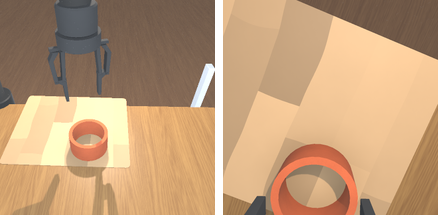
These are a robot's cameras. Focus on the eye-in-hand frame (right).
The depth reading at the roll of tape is 25.1 cm.
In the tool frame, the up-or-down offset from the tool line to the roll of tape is 0.7 cm up.
